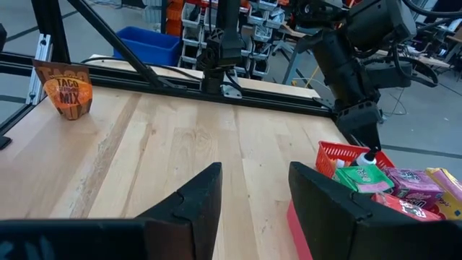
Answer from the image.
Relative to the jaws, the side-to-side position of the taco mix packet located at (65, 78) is 0.304 meters to the left.
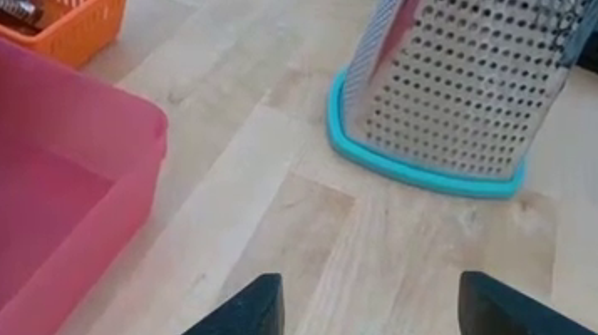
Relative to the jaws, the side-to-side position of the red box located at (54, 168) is 0.170 meters to the left.
